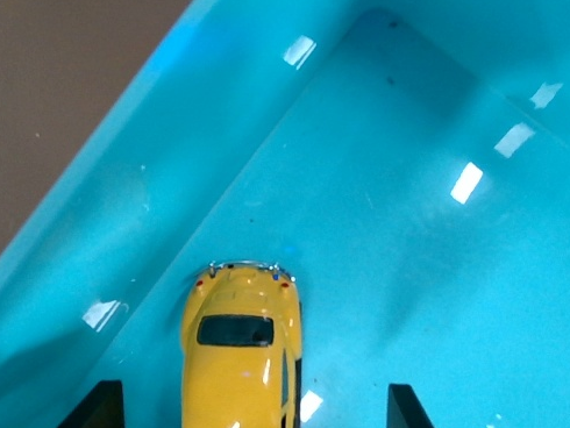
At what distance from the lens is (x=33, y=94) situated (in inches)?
7.62

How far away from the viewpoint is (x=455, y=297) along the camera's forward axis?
18.7 cm

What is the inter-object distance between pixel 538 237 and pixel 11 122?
0.229 meters

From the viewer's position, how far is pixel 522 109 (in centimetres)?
18.9

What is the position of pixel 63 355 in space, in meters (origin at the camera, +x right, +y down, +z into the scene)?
(-0.077, 0.049, 0.155)

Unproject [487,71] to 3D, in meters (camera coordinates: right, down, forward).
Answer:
(0.083, -0.058, 0.185)

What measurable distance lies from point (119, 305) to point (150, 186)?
0.067 m

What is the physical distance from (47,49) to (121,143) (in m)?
0.128

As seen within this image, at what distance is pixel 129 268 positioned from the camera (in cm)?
15.3

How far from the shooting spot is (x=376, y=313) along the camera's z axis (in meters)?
0.187

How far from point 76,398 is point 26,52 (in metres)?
0.150

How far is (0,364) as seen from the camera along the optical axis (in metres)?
0.120

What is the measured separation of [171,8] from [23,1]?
0.064 m

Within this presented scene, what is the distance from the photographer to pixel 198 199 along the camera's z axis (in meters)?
0.168

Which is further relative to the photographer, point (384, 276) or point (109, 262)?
point (384, 276)

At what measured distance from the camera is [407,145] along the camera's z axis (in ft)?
0.623

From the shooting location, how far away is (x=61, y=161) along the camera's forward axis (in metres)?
0.192

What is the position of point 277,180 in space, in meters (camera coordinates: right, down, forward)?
(-0.003, -0.014, 0.191)

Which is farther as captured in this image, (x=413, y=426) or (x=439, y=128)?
(x=439, y=128)

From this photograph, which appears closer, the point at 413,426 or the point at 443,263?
the point at 413,426

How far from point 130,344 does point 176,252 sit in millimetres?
45
